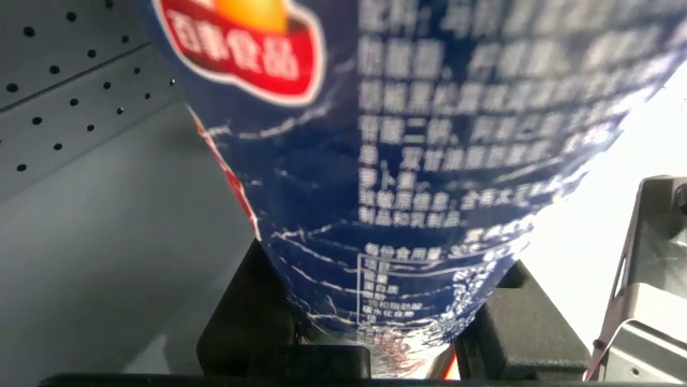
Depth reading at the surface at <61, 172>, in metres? Around 0.255 meters.
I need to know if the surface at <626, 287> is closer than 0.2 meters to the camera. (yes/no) no
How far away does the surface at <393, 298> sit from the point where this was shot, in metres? I'd say 0.060 meters.
